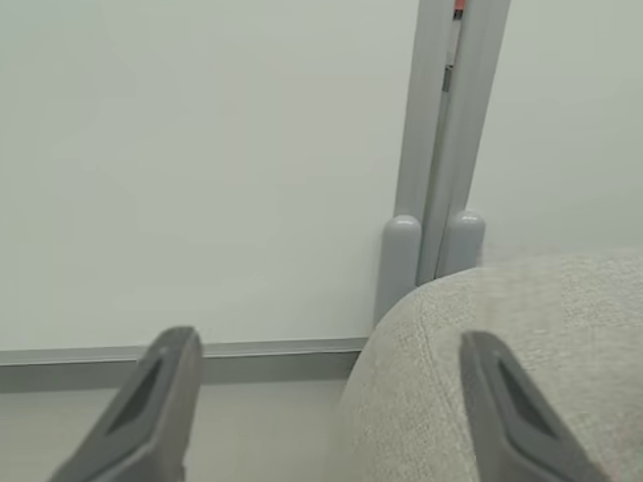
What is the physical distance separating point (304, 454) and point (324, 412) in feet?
0.226

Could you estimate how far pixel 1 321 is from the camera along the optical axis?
2.191ft

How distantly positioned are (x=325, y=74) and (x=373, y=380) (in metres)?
0.309

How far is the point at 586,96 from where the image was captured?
2.073ft

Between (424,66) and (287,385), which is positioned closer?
(424,66)

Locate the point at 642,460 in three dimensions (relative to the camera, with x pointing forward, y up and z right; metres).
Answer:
(0.255, -0.088, 0.128)

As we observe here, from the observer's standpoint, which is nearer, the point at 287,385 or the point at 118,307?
the point at 118,307

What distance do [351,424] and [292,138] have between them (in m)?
0.306

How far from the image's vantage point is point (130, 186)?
2.012 ft

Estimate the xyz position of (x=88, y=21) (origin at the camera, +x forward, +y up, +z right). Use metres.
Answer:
(0.539, 0.178, -0.190)

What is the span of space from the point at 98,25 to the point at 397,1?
248mm

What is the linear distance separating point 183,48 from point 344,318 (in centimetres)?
33.0

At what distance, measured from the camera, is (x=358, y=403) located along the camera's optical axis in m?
0.388

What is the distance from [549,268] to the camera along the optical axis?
1.281ft

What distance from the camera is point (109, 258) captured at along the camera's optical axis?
648 millimetres

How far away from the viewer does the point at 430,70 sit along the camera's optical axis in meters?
0.602

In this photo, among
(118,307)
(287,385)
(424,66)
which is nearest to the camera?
(424,66)

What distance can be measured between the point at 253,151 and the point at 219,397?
11.99 inches

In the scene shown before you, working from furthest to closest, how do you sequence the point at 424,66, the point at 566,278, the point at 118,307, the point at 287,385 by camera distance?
the point at 287,385 > the point at 118,307 > the point at 424,66 > the point at 566,278

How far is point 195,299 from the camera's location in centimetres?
68.7

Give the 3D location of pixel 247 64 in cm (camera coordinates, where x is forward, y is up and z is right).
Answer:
(57.2, 15.1, -6.4)

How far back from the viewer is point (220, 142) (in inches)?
23.77
